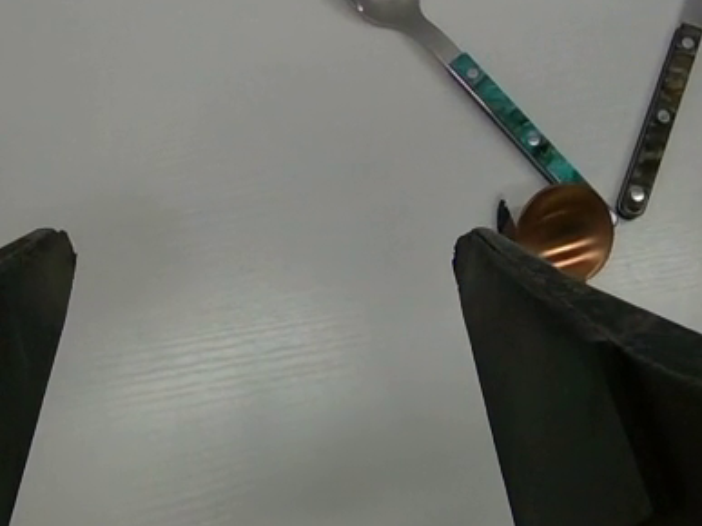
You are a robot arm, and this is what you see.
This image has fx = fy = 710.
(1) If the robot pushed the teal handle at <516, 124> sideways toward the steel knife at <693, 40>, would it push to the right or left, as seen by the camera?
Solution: right
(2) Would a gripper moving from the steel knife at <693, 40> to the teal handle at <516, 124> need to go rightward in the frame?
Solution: no
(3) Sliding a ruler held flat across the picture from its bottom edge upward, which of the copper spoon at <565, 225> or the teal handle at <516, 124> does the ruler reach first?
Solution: the copper spoon
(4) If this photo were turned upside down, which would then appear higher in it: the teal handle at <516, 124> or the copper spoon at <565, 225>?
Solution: the copper spoon
